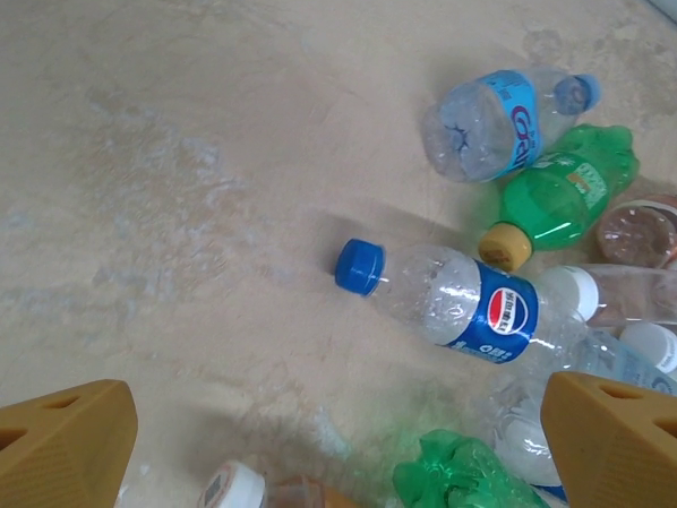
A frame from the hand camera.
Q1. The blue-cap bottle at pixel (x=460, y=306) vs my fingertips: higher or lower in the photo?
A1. higher

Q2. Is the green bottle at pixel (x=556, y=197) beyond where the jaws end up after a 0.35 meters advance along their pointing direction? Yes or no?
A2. no

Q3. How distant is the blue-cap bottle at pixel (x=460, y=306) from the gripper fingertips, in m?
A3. 0.165 meters

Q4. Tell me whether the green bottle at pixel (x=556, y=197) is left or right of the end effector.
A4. right

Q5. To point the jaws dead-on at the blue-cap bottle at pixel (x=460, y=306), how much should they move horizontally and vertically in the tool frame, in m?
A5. right: 0.070 meters / down: 0.071 meters

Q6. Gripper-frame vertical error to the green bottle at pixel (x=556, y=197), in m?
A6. down: 0.034 meters

